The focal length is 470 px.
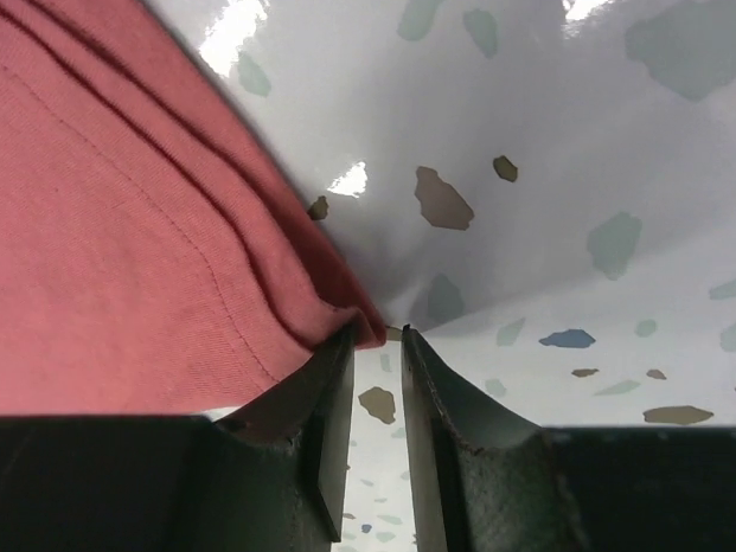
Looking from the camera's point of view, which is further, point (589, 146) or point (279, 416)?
point (589, 146)

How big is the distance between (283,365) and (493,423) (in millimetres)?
94

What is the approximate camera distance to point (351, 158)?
11.4cm

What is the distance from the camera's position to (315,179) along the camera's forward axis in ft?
0.393

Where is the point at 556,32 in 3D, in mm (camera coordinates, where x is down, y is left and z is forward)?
(-46, -36, 87)

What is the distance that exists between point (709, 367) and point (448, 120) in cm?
11.3

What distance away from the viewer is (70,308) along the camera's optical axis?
16.6 centimetres

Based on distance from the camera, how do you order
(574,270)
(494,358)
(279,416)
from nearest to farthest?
(279,416) → (574,270) → (494,358)

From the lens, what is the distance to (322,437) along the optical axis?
92 millimetres

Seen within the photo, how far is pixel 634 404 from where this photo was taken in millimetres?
158

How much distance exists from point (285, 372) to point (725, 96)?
0.136 metres

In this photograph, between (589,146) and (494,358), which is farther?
(494,358)

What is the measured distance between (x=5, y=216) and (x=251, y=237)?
0.080 metres

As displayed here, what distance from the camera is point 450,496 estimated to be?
66 millimetres

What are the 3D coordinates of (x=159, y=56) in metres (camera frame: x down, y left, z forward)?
(-0.048, 0.046, 0.103)

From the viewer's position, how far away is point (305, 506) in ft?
0.243

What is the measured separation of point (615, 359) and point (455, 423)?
9.5 centimetres

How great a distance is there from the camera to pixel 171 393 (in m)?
0.184

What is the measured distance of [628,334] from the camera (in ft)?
0.445

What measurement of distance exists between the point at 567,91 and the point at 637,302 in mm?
66

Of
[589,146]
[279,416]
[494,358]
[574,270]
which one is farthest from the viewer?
[494,358]

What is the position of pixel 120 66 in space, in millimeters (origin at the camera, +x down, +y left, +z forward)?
(-47, 56, 107)

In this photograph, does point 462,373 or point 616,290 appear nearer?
point 616,290
